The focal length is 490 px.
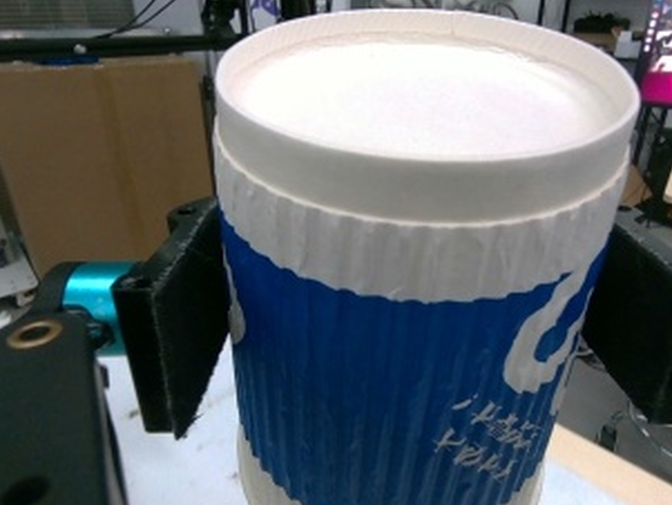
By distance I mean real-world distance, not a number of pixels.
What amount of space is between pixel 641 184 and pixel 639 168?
4.77 inches

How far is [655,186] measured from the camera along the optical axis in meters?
2.482

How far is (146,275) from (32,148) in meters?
2.026

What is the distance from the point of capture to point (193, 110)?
2.058 m

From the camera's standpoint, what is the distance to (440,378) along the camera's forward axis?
0.231ft

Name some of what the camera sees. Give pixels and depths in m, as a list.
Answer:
- cup (411,320): 0.066 m

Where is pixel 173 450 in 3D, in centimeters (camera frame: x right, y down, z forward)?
(-18.0, 21.9, 54.3)

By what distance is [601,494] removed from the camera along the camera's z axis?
18.46 inches

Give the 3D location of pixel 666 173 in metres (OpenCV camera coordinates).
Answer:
(1.711, -0.410, 2.413)

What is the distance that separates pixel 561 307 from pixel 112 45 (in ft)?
4.626

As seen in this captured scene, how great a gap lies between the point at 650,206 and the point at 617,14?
1181mm

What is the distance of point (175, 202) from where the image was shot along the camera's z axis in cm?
213.9

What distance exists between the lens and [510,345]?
70 millimetres

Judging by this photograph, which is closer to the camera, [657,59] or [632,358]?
[632,358]

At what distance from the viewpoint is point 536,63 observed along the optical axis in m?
0.089

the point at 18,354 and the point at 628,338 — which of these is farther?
the point at 628,338

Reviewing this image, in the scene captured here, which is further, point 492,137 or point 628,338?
point 628,338

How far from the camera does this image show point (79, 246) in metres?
1.967
